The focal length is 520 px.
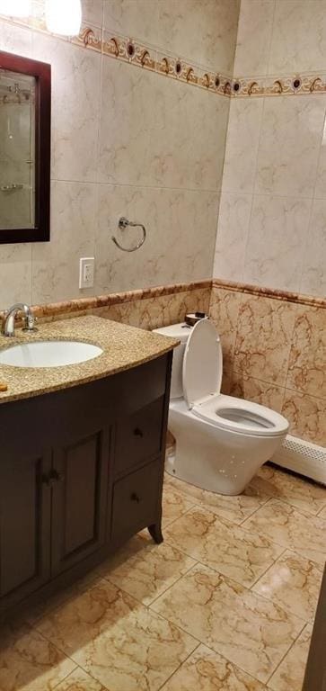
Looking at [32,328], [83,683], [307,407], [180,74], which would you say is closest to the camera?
[83,683]

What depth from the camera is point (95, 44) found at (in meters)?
1.85

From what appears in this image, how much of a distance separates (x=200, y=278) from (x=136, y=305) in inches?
21.4

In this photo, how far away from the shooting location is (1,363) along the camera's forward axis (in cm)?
152

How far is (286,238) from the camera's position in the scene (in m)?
2.55

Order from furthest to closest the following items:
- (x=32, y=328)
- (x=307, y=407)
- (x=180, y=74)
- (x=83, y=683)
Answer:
(x=307, y=407)
(x=180, y=74)
(x=32, y=328)
(x=83, y=683)

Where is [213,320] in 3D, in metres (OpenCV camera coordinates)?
(0.28, -0.14, 2.90)

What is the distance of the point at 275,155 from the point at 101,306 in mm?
1152

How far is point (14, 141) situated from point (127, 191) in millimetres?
571

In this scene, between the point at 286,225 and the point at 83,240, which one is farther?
the point at 286,225

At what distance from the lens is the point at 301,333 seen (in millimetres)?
2592

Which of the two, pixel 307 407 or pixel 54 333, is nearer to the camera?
pixel 54 333

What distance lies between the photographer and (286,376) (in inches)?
106

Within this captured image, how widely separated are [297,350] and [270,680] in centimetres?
150

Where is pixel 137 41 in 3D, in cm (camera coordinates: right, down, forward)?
(-10, -118, 201)

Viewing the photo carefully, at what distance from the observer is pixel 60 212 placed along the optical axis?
1891 mm

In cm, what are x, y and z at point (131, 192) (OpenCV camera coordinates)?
(-13, -64, 216)

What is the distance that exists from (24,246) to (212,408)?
3.77ft

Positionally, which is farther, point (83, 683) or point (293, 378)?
point (293, 378)

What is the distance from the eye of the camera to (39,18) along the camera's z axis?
1649 mm

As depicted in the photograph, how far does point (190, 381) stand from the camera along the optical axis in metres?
2.43

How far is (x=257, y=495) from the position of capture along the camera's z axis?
8.21 feet

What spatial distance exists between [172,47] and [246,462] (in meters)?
1.82
